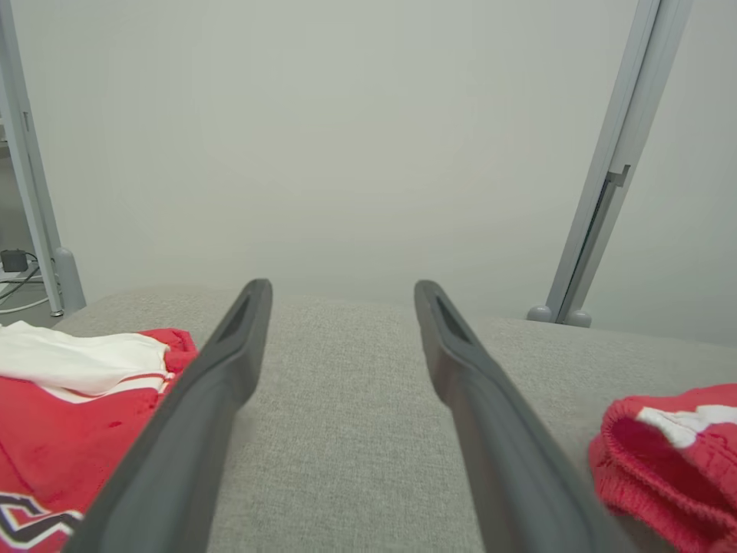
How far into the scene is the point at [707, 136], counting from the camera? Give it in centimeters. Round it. 55cm
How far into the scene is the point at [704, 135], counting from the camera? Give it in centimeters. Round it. 55cm
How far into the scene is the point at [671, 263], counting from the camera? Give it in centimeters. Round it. 63cm
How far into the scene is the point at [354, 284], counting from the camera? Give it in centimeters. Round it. 71cm
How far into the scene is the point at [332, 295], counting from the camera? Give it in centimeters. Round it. 72cm
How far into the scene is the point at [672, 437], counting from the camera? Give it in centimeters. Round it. 18cm
